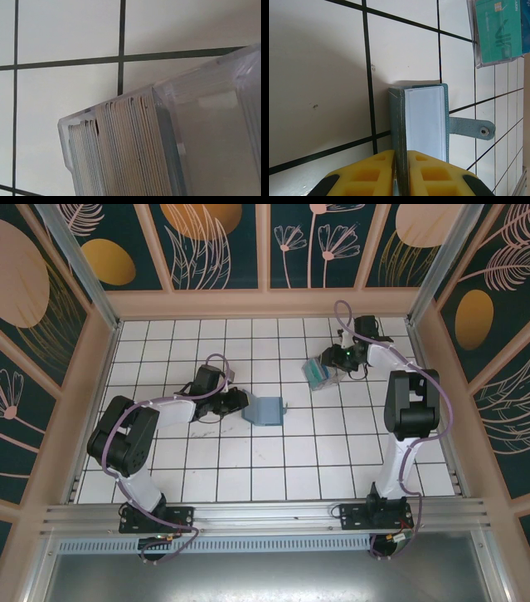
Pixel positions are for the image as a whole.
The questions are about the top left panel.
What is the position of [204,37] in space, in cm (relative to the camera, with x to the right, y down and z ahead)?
(3.9, -3.2, 15.4)

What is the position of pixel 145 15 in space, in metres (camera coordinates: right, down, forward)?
(0.009, -0.048, 0.172)

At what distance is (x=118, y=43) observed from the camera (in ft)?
0.59

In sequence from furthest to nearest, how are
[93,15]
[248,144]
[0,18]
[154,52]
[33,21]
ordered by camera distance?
[0,18]
[33,21]
[93,15]
[154,52]
[248,144]

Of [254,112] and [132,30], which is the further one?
[132,30]

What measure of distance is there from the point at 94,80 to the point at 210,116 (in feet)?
0.26

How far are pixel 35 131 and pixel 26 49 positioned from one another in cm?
6.4

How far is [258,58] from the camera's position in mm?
140

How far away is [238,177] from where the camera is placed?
5.58 inches

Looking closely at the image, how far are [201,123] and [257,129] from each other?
2.8 centimetres

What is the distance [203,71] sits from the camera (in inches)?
6.05

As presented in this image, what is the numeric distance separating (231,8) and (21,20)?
16.0 centimetres

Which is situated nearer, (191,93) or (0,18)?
(191,93)

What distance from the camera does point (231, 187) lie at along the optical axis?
14.3 cm

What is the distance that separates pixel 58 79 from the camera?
0.20 m

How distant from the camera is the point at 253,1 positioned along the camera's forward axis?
0.14 meters

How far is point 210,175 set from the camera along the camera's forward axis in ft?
0.49

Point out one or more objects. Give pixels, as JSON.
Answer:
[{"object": "clear plastic box", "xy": [245, 159]}]
